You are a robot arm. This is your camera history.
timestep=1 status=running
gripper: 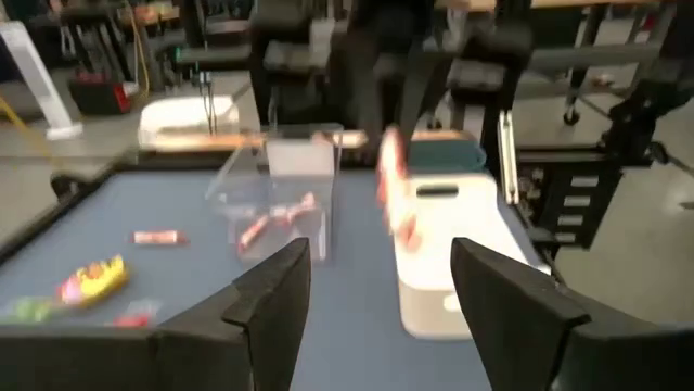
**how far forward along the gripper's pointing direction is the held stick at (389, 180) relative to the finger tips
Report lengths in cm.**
About 8.8 cm.

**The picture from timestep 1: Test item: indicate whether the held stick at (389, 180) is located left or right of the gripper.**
Right.

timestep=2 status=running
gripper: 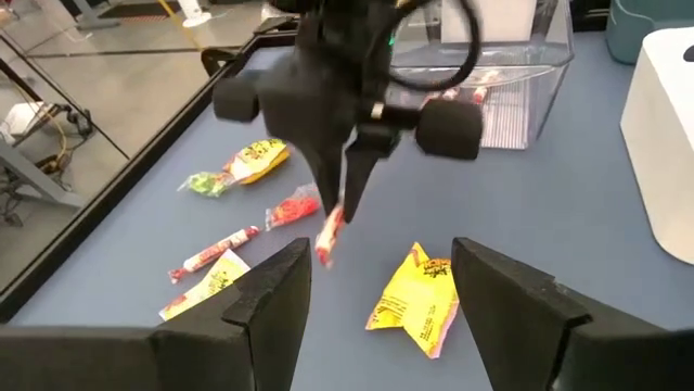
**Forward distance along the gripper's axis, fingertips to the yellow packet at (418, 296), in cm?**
About 11.2 cm.

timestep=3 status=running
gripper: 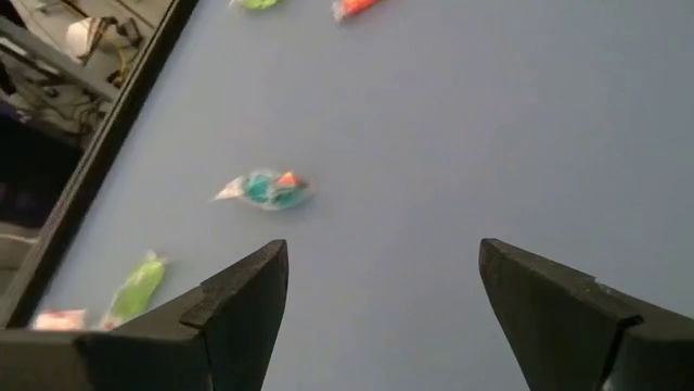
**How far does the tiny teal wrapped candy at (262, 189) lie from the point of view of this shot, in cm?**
About 23.1 cm.

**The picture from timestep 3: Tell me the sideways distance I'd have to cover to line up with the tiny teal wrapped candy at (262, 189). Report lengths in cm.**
Left by 6.8 cm.

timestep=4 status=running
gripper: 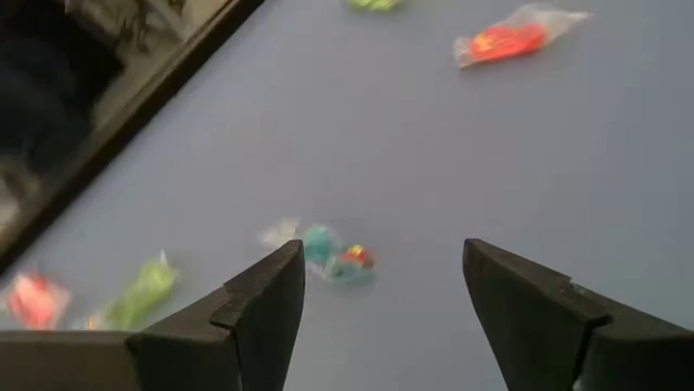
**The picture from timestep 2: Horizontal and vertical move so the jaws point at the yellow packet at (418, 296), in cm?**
Right by 3.7 cm, then down by 9.3 cm.

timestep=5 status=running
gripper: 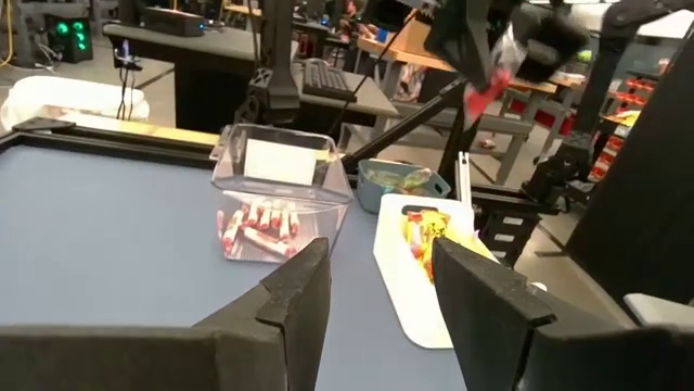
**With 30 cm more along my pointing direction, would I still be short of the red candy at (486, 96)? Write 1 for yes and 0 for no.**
0

